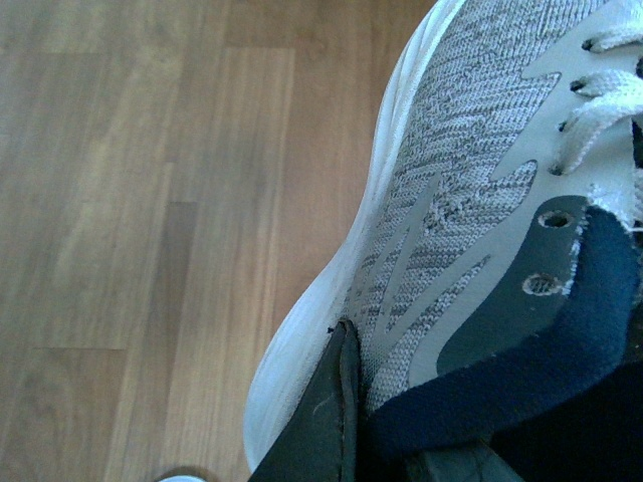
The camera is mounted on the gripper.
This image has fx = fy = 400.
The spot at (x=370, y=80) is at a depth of 54.8 cm.
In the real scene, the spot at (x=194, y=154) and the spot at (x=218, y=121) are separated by 5.7 cm, point to point.
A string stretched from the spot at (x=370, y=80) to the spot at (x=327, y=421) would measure 55.1 cm.
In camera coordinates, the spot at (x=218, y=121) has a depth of 53.3 cm.
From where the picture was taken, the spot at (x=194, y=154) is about 51.7 cm away.
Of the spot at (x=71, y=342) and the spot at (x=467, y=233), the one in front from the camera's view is the spot at (x=467, y=233).
